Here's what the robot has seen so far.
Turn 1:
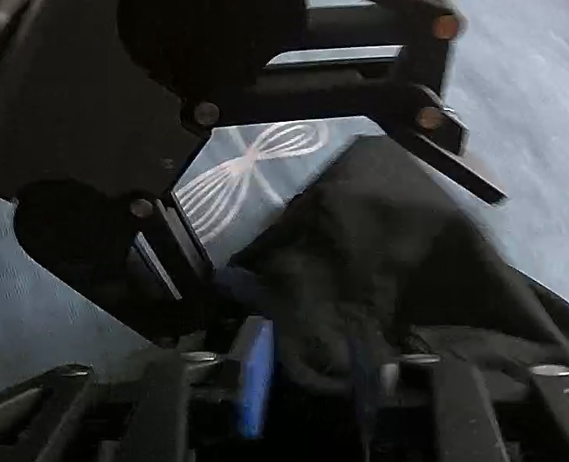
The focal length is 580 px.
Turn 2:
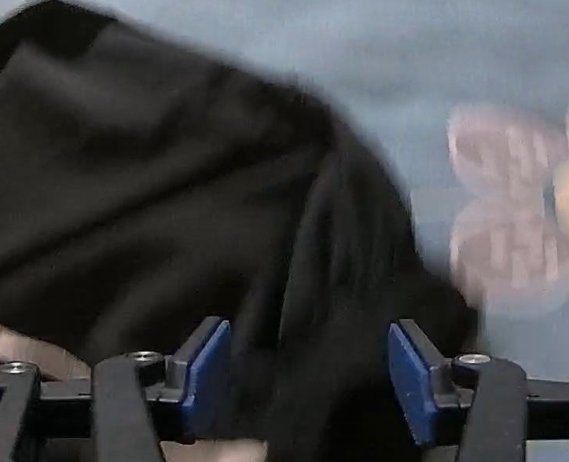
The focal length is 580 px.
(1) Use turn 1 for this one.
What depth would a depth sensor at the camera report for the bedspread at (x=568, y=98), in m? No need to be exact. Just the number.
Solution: 0.49
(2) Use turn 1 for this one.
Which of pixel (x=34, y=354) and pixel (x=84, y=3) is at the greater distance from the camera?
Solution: pixel (x=34, y=354)
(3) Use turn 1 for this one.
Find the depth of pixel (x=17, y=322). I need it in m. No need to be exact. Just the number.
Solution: 0.25
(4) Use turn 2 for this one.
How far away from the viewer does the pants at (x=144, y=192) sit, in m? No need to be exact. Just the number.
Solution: 0.29
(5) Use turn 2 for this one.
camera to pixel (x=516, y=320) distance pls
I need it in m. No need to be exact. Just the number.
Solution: 0.24
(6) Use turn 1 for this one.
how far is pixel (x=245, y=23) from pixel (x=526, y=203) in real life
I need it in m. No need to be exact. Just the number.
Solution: 0.33
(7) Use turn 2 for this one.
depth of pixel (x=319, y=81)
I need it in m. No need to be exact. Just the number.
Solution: 0.33
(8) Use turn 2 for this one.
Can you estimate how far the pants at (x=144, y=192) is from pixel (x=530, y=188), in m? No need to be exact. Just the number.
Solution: 0.20
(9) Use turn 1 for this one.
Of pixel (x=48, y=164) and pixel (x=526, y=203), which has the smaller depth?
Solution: pixel (x=48, y=164)
